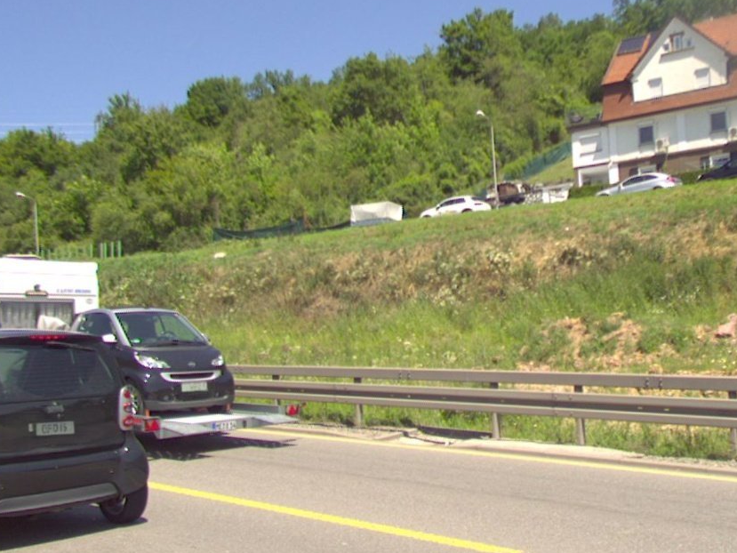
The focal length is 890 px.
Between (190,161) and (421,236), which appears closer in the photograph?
(421,236)

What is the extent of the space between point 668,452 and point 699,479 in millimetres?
1699

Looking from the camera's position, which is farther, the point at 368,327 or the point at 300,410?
the point at 368,327

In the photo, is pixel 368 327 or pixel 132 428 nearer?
pixel 132 428

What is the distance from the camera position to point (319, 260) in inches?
1719

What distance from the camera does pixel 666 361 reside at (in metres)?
18.9

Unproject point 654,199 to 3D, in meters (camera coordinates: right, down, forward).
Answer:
(12.25, -3.18, 37.38)

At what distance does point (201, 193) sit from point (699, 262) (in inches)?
1989

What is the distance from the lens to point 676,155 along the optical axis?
55.3 metres

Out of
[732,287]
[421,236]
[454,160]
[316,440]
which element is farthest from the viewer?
[454,160]

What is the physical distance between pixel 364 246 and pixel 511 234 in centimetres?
787

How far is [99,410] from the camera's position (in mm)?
5570

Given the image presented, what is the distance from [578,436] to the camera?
1273cm

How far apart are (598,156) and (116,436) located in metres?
56.4

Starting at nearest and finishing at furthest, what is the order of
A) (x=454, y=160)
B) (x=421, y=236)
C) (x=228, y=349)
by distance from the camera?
(x=228, y=349) → (x=421, y=236) → (x=454, y=160)

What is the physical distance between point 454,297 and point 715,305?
11192mm

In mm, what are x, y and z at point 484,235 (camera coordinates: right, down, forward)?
(5271, -1803, 39679)

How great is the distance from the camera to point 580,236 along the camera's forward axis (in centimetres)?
3573

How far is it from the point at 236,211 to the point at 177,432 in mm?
70914

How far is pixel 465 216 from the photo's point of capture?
44.3m

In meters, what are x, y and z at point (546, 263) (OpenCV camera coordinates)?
(6.87, -0.48, 33.97)

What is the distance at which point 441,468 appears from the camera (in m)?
9.62

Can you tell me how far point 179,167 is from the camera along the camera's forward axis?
75.3 m
